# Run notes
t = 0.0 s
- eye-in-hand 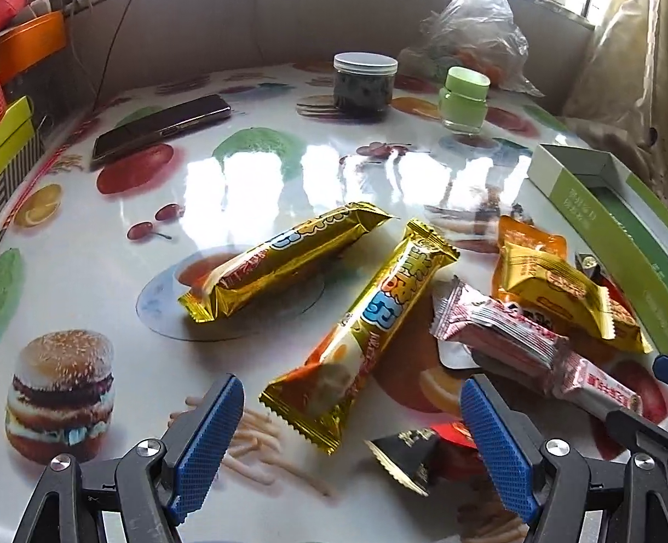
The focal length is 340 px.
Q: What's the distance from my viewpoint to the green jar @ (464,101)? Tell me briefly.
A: Depth: 307 millimetres.
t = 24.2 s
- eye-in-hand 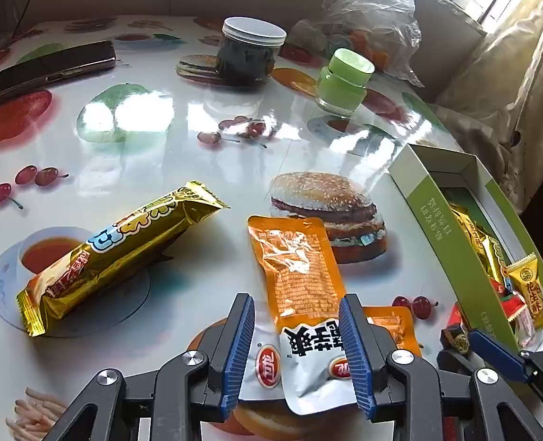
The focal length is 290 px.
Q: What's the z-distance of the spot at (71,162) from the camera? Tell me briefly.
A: That's 172 millimetres.
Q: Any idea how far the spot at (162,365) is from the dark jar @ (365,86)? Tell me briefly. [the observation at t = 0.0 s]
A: Around 322 millimetres.
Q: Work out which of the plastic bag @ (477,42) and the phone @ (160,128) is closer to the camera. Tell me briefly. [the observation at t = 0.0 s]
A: Looks like the phone.
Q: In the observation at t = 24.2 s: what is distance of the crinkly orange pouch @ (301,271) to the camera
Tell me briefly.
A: Estimated at 164 millimetres.
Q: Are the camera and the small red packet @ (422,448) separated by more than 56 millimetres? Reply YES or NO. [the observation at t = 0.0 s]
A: YES
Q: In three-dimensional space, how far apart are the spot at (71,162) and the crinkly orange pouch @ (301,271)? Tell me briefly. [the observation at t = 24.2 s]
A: roughly 179 millimetres
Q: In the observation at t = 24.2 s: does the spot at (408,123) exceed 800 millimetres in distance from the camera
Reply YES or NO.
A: NO
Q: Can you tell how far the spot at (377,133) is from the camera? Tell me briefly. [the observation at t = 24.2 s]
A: About 309 millimetres from the camera.
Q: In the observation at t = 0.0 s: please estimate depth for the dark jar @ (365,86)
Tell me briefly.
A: Estimated at 322 millimetres.
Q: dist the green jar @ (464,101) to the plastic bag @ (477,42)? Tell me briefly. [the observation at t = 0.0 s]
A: My estimate is 213 millimetres.
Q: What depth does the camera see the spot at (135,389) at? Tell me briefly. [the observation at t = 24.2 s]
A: Roughly 67 millimetres.
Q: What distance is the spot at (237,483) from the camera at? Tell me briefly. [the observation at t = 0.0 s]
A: Maybe 117 millimetres.
